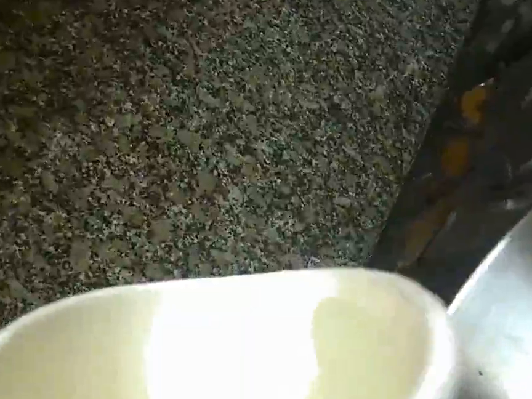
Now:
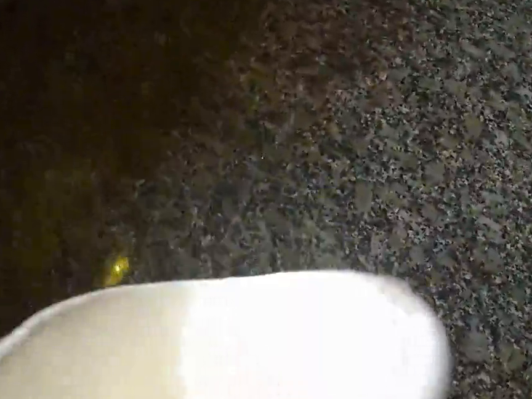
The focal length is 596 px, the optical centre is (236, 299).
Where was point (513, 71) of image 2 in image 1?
[251, 124]
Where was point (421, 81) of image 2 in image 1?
[152, 130]
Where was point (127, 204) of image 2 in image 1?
out of view
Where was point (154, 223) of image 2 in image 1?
out of view
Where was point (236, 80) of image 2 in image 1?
out of view
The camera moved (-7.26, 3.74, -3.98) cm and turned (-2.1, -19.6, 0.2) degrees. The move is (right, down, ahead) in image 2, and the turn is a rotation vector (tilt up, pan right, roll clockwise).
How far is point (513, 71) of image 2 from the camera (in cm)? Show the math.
In image 1: (251, 124)
Lens distortion: too large to triangulate
Estimated depth ≈ 58.7 cm
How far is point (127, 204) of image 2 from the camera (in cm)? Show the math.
In image 1: out of view, so can't triangulate
Estimated depth ≈ 49.9 cm
